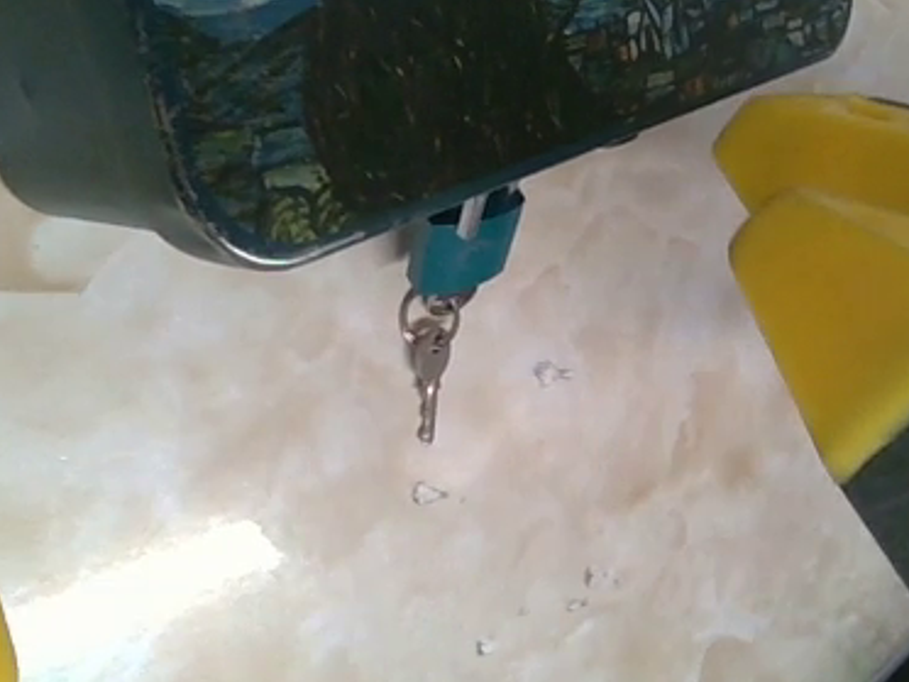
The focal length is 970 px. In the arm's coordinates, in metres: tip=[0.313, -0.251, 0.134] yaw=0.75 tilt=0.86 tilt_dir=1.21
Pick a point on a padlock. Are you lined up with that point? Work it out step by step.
Padlock: at (465, 245)
Where the gripper would land, going straight down: (25, 424)
Offset right in the image ~ 0.087 m
Offset up in the image ~ 0.031 m
Image right, in the arm's axes = (cos(yaw), sin(yaw)) = (cos(0.75), sin(0.75)) = (0.732, 0.682)
Image up, in the arm's axes = (-sin(yaw), cos(yaw)) = (-0.682, 0.732)
Move = offset right * image right + offset up * image up = 0.087 * (0.732, 0.682) + 0.031 * (-0.682, 0.732) = (0.043, 0.082) m
New position = tip + move = (0.313, -0.251) + (0.043, 0.082) = (0.356, -0.169) m
Distance to move = sqrt(0.043**2 + 0.082**2) = 0.093 m
Lined up (within 0.02 m)? 0.093 >= 0.02, so no
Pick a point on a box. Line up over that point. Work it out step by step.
Box: at (37, 62)
Where the gripper would land, going straight down: (25, 424)
Offset right in the image ~ -0.011 m
Offset up in the image ~ 0.061 m
Image right, in the arm's axes = (cos(yaw), sin(yaw)) = (cos(0.75), sin(0.75)) = (0.732, 0.682)
Image up, in the arm's axes = (-sin(yaw), cos(yaw)) = (-0.682, 0.732)
Move = offset right * image right + offset up * image up = -0.011 * (0.732, 0.682) + 0.061 * (-0.682, 0.732) = (-0.050, 0.037) m
New position = tip + move = (0.313, -0.251) + (-0.050, 0.037) = (0.263, -0.214) m
Distance to move = sqrt((-0.050)**2 + 0.037**2) = 0.062 m
Lined up before the move (within 0.02 m)? 0.062 >= 0.02, so no
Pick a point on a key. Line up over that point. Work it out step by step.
Key: at (428, 380)
Where the gripper would land, going straight down: (25, 424)
Offset right in the image ~ 0.096 m
Offset up in the image ~ -0.005 m (measured parallel to the ground, though from here the point appears above the landing spot)
Image right, in the arm's axes = (cos(yaw), sin(yaw)) = (cos(0.75), sin(0.75)) = (0.732, 0.682)
Image up, in the arm's axes = (-sin(yaw), cos(yaw)) = (-0.682, 0.732)
Move = offset right * image right + offset up * image up = 0.096 * (0.732, 0.682) + (-0.005) * (-0.682, 0.732) = (0.074, 0.062) m
New position = tip + move = (0.313, -0.251) + (0.074, 0.062) = (0.387, -0.189) m
Distance to move = sqrt(0.074**2 + 0.062**2) = 0.097 m
Lined up before the move (within 0.02 m)? 0.097 >= 0.02, so no
